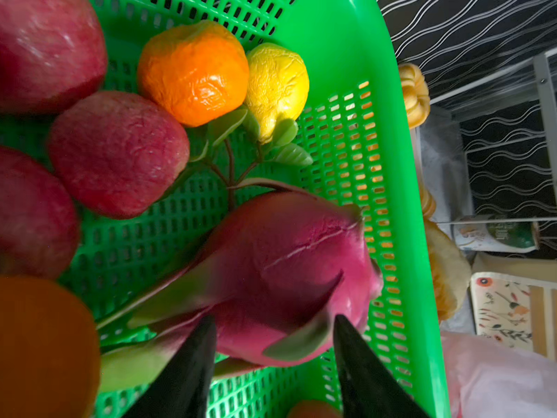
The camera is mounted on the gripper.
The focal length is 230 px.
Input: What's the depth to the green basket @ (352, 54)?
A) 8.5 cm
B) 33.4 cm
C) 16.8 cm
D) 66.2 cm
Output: C) 16.8 cm
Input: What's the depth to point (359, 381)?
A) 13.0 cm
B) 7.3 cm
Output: B) 7.3 cm
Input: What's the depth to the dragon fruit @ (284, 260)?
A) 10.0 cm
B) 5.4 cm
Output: A) 10.0 cm
